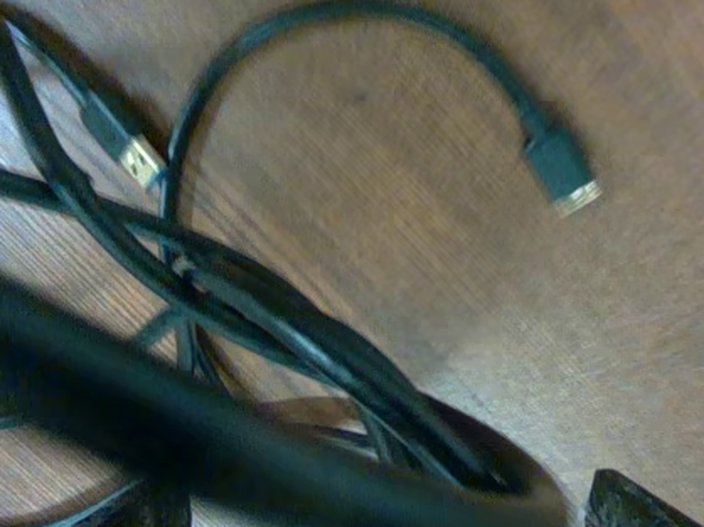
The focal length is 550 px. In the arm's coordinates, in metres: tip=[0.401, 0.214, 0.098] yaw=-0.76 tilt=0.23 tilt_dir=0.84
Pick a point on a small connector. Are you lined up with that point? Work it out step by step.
Small connector: at (553, 150)
Spot straight below the gripper: (392, 335)
Gap right in the image ≈ 0.050 m
Gap up in the image ≈ 0.065 m
Image right, in the arm's axes = (cos(yaw), sin(yaw)) = (cos(-0.76), sin(-0.76)) = (0.725, -0.689)
Image up, in the arm's axes = (-sin(yaw), cos(yaw)) = (0.689, 0.725)
Move = gap right · image right + gap up · image up = 0.050 · (0.725, -0.689) + 0.065 · (0.689, 0.725) = (0.081, 0.013) m
New position = tip + move = (0.401, 0.214) + (0.081, 0.013) = (0.482, 0.227) m
Length of the move = √(0.081² + 0.013²) = 0.082 m
Lined up (within 0.02 m)? 0.082 ≥ 0.02, so no
